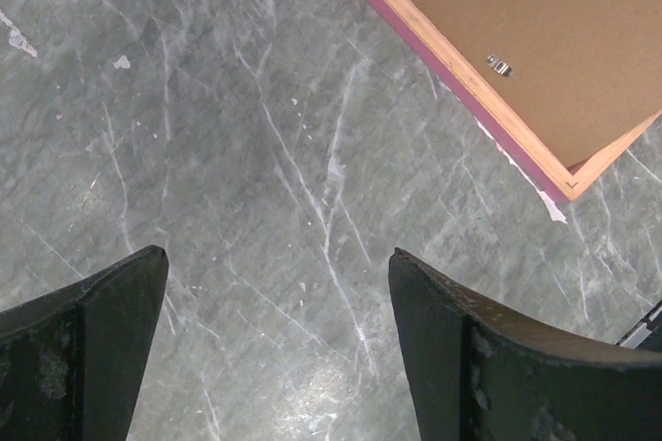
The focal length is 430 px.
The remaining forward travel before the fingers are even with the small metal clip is 0.211 meters.
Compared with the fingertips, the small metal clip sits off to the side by 0.161 meters to the right.
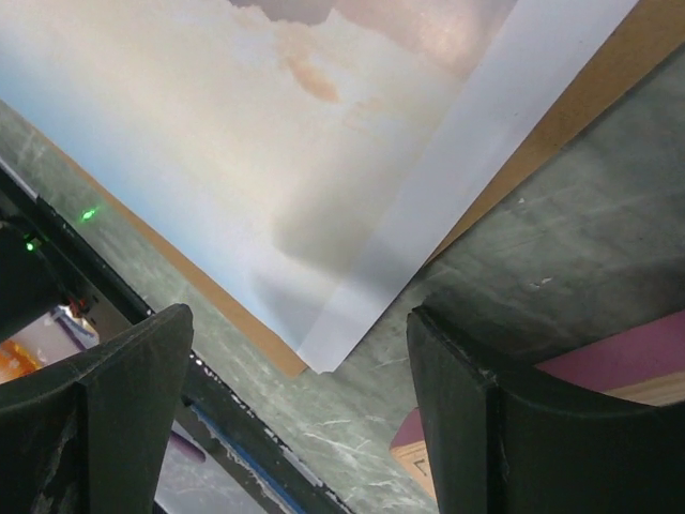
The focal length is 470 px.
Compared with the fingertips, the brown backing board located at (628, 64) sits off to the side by 0.061 meters to the right.
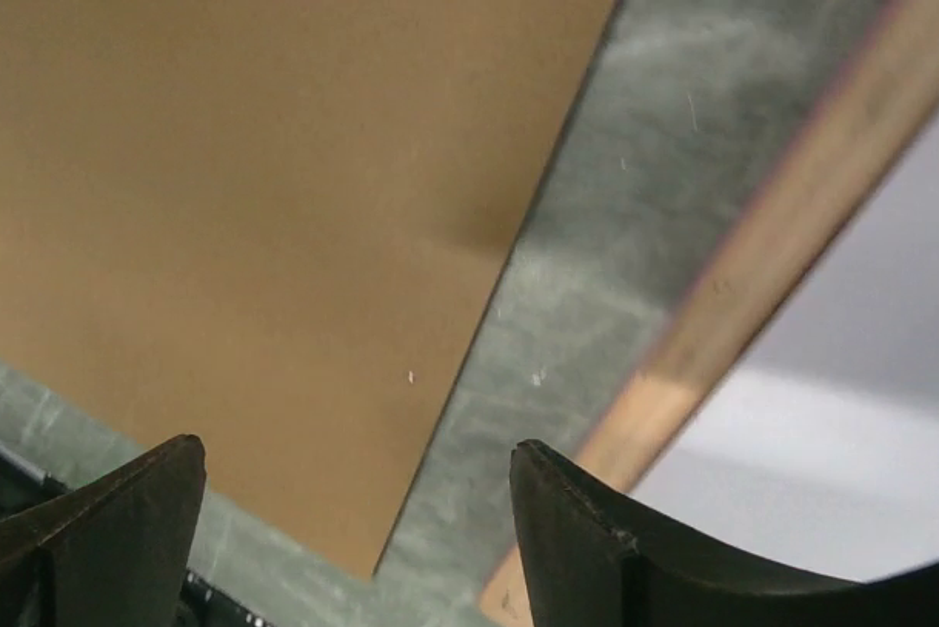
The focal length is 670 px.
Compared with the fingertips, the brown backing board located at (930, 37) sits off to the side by 0.103 meters to the right.
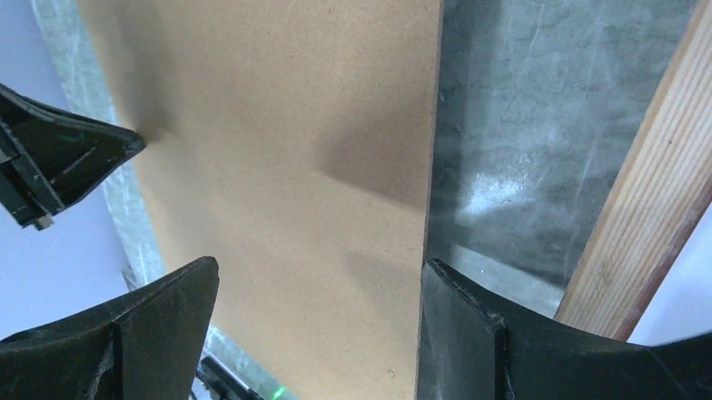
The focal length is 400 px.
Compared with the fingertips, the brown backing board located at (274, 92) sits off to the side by 0.022 meters to the left.
